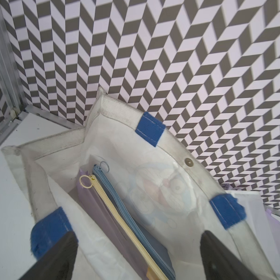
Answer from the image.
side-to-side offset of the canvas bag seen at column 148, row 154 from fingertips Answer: 3.6 cm to the right
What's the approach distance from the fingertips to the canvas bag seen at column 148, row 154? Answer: 15.2 cm
